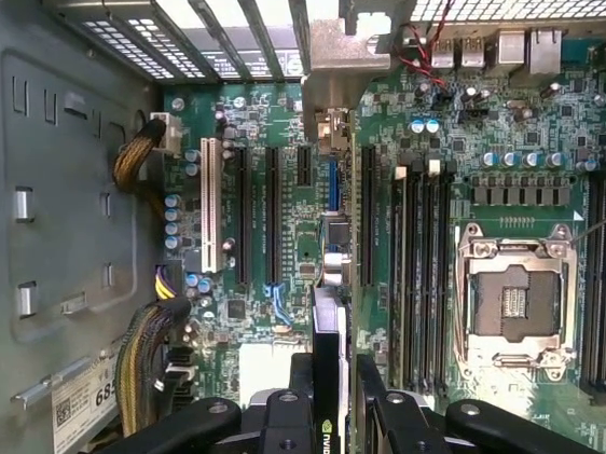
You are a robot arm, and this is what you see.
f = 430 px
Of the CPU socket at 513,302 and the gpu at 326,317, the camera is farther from the CPU socket.
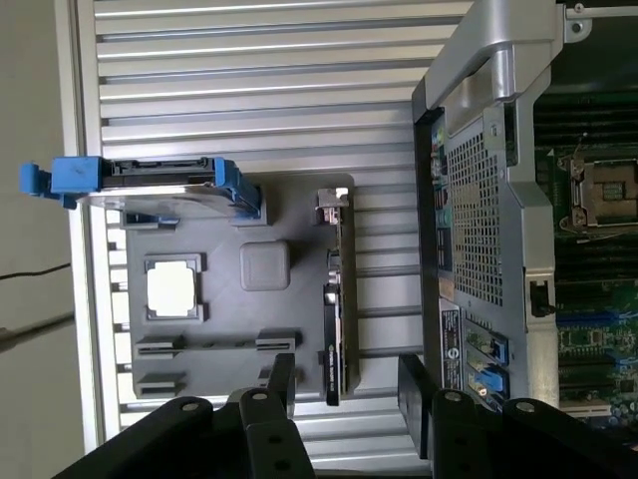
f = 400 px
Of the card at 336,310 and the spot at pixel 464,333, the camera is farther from the spot at pixel 464,333.
